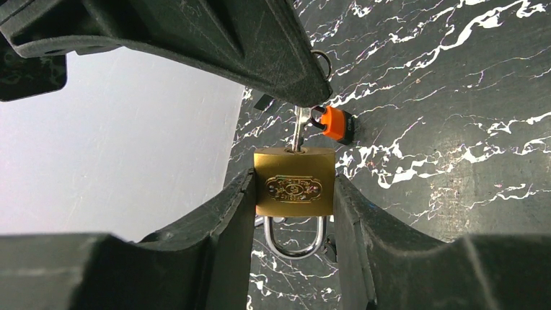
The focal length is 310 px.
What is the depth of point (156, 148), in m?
0.693
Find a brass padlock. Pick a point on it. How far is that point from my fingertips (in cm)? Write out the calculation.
Where the fingertips would meet: at (295, 177), depth: about 14.9 cm
Brass padlock: at (296, 173), depth: about 13.8 cm
Ahead = object depth - fingertip depth = 13.8 - 14.9 = -1.1 cm
Right of the fingertips: about 0.1 cm
Down from the fingertips: about -0.3 cm
Straight-line distance = sqrt(ahead^2 + right^2 + down^2) = sqrt((-1.1)^2 + 0.1^2 + (-0.3)^2) = 1.1 cm
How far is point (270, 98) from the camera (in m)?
0.677
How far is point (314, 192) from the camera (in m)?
0.138
